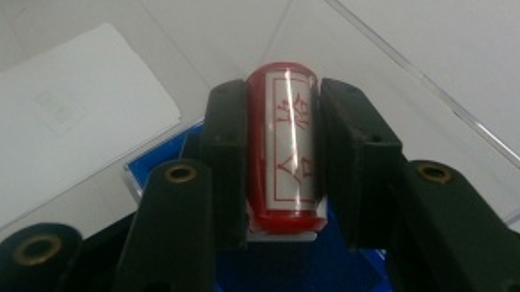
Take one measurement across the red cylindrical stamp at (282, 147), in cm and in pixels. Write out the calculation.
Physical size ≈ 4.0 cm
Edge pixels: (277, 62), (288, 233)
Size in pixels = √((288 − 277)² + (233 − 62)²) = 171 px
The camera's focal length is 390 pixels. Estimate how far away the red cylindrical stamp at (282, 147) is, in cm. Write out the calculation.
Distance from the camera = focal length × physical size ÷ size in pixels = 390 × 4.0 ÷ 171 = 9.1 cm
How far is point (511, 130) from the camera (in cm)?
25.2
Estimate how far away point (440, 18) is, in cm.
30.7
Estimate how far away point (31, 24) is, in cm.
29.1
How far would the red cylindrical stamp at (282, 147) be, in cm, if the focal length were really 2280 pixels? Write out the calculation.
Distance from the camera = focal length × physical size ÷ size in pixels = 2280 × 4.0 ÷ 171 = 53.3 cm
